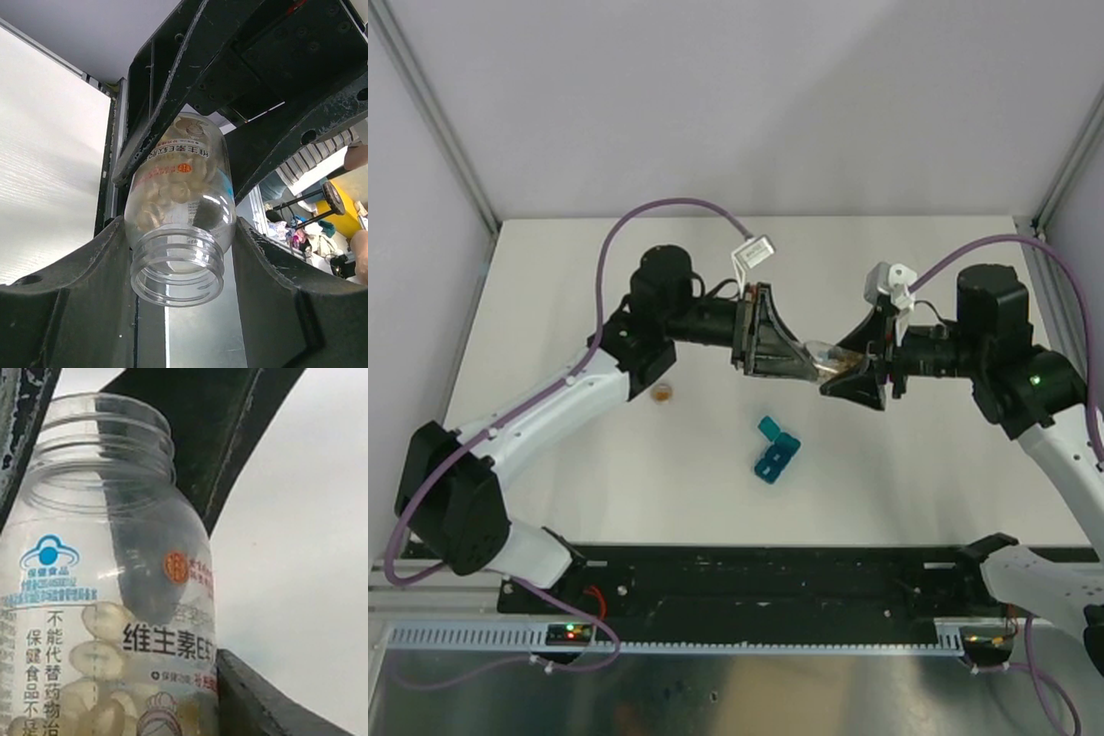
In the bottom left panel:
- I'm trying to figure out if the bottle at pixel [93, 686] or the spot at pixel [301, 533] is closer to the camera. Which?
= bottle at pixel [93, 686]
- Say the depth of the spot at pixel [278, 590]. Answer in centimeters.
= 48.8
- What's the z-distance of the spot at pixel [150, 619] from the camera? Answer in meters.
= 0.113
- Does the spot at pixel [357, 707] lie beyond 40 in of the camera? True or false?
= False.
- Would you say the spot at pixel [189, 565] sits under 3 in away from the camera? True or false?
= False.
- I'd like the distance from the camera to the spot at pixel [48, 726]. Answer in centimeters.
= 10.2
